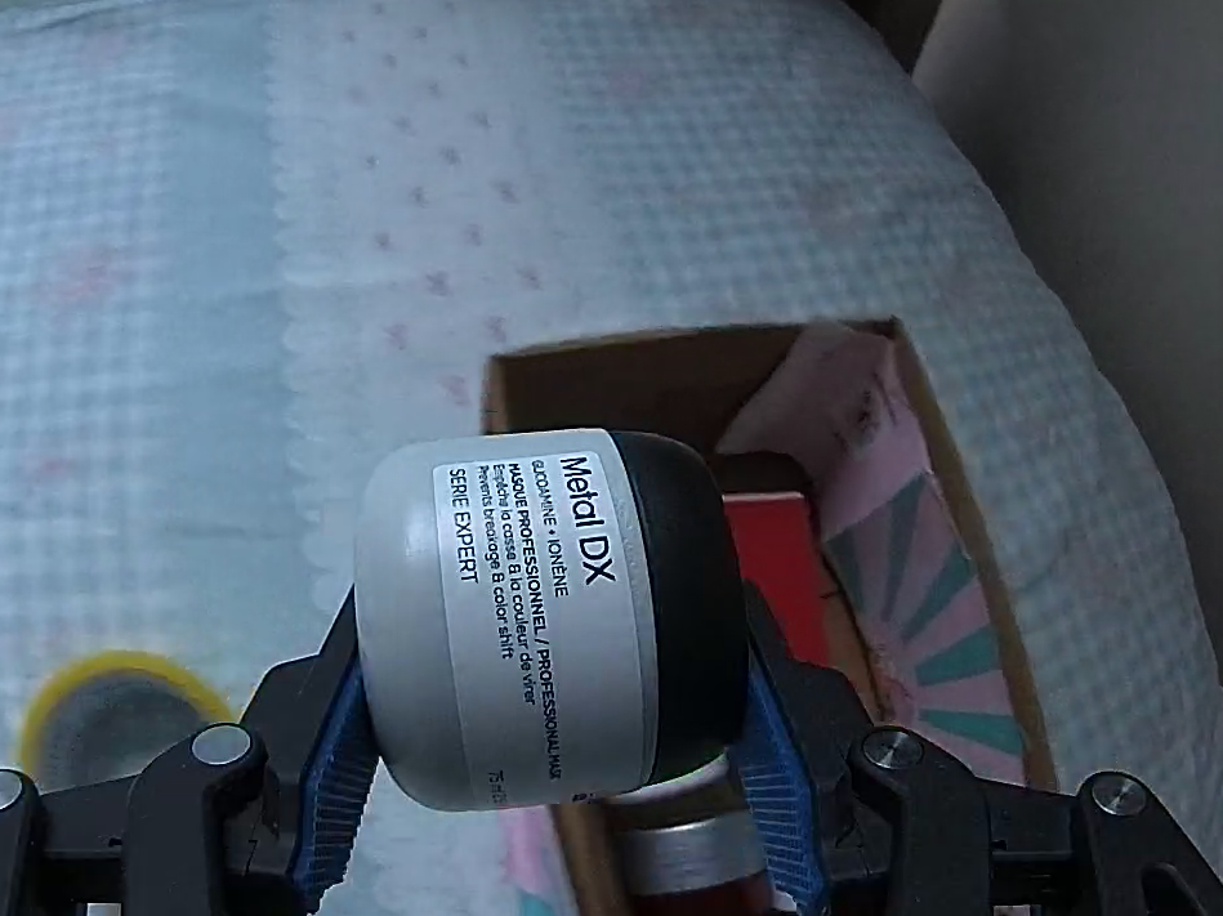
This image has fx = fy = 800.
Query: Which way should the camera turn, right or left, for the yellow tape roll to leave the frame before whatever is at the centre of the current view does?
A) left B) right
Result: B
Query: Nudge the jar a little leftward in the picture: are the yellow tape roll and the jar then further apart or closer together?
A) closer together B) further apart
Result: A
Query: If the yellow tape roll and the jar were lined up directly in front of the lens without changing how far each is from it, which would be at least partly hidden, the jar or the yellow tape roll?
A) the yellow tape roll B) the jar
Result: A
